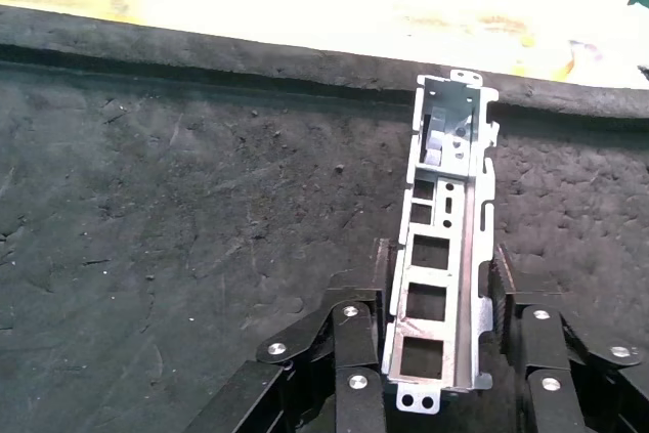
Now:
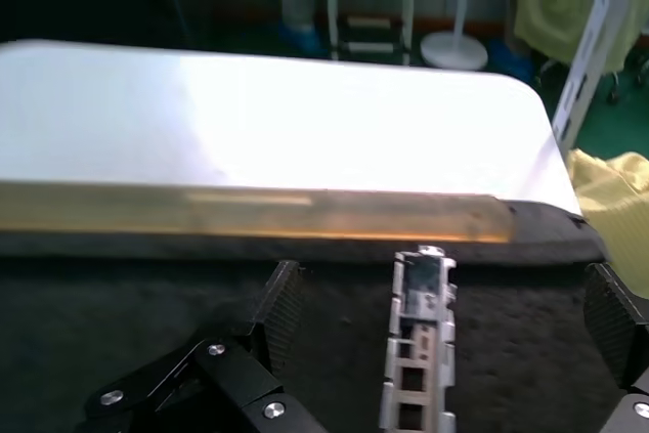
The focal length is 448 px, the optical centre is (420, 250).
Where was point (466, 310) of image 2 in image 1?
[508, 169]
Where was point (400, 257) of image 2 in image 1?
[423, 82]
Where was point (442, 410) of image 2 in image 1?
[475, 296]
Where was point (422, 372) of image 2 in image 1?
[445, 243]
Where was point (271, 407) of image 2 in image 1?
on the gripper
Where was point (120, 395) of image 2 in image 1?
on the gripper
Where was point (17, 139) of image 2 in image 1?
out of view
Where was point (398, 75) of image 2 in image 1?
out of view
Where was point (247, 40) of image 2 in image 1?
out of view
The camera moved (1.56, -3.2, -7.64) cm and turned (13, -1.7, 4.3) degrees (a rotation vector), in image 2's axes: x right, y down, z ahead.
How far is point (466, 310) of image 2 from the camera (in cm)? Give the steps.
Match in image 1: (508, 169)
Lens distortion: small
With the camera's turn undone = (508, 169) rotated by (-13, 1.7, -4.3) degrees = (518, 264)
Parallax in x = 518 − 466 = 52 px
Pixels from centre = 518 − 420 = 98 px
Depth = (focal length × move right − pixels from centre × move ahead) ÷ parallax = (448 × 1.56 − 98 × (-7.64)) ÷ 52 = (698.88 − (-748.72)) ÷ 52 = 1447.6 ÷ 52 = 27.8 cm
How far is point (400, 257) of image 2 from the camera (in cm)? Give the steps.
Match in image 1: (423, 82)
Lens distortion: small
With the camera's turn undone = (423, 82) rotated by (-13, 1.7, -4.3) degrees = (428, 190)
Parallax in y = 190 − 257 = -67 px
Pixels from centre = 190 − 250 = -60 px
Depth = (focal length × move down − pixels from centre × move ahead) ÷ parallax = (448 × (-3.2) − (-60) × (-7.64)) ÷ (-67) = (-1433.6 − 458.4) ÷ (-67) = -1892 ÷ (-67) = 28.2 cm
